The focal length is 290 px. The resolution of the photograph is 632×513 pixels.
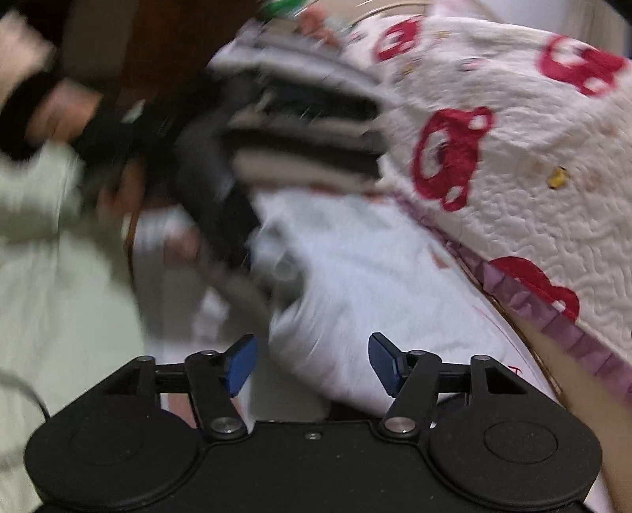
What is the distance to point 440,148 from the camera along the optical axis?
560 mm

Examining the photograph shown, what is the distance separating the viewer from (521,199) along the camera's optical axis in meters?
0.404

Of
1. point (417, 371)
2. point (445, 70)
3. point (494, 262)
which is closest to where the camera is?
point (417, 371)

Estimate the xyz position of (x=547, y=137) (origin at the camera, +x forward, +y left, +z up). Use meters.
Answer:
(0.355, -0.415, 0.240)

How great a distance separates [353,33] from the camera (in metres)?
0.709

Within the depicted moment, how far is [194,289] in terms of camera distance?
0.207 metres

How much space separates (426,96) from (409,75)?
120 millimetres

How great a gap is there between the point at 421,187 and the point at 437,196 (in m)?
0.051

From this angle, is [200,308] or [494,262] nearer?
[200,308]

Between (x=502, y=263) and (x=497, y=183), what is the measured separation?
0.487 feet

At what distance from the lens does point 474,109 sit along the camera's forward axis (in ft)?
1.591

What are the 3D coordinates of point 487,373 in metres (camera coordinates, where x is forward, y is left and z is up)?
(0.080, -0.057, -0.032)

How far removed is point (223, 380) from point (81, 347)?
118mm

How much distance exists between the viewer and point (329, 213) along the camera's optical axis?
390 millimetres

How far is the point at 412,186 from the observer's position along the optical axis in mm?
618

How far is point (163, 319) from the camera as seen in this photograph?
0.178 meters

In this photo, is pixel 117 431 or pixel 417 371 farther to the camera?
pixel 417 371

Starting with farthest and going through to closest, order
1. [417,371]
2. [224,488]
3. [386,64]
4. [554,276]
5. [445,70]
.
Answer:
[386,64] > [445,70] > [554,276] > [417,371] > [224,488]

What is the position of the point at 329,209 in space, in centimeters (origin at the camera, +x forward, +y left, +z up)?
(39.8, -2.4, 8.8)

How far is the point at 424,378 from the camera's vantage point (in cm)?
7.7

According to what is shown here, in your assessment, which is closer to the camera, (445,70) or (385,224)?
(385,224)

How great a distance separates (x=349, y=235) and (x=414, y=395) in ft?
1.028
